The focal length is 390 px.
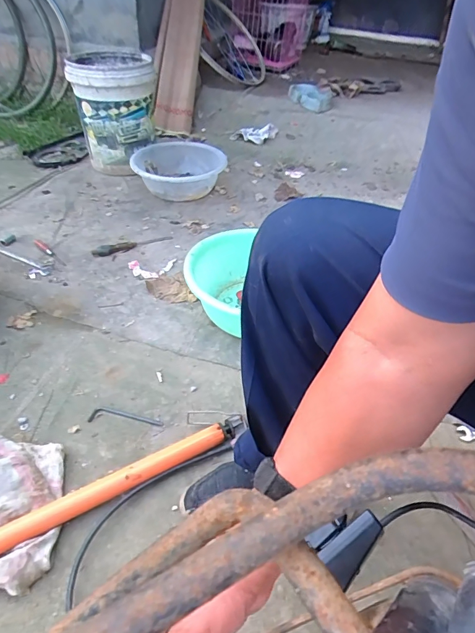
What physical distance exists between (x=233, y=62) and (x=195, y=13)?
42.0 centimetres

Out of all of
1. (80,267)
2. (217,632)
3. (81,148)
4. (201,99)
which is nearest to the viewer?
(217,632)

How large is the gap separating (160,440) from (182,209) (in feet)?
2.894

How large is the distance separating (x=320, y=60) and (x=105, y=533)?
109.05 inches

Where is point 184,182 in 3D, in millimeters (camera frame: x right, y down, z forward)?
(-180, -458, 1339)

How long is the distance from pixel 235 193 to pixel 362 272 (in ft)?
4.082

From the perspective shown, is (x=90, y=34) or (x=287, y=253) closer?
(x=287, y=253)

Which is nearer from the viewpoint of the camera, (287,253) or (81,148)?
(287,253)

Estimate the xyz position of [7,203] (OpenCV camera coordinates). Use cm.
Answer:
(-75.3, -36.9, 128.4)

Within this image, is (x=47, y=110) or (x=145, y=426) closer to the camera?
(x=145, y=426)

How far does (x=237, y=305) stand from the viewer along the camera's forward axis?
40.10 inches

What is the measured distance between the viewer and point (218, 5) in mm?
1740

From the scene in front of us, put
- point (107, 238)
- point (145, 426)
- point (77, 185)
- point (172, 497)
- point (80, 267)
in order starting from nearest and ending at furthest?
1. point (172, 497)
2. point (145, 426)
3. point (80, 267)
4. point (107, 238)
5. point (77, 185)

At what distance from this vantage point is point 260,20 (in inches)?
80.00

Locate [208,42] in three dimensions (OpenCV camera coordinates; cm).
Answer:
(-13.3, -124.3, 178.4)

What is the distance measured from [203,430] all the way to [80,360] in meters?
0.329

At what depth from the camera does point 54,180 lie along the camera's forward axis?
4.675 ft

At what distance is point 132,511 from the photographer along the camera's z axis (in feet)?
2.006

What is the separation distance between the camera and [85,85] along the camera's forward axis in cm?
129.7

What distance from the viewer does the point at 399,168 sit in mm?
1640

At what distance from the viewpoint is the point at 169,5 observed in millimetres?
1438

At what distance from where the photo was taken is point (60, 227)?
1.221 meters

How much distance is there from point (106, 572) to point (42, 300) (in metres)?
0.657
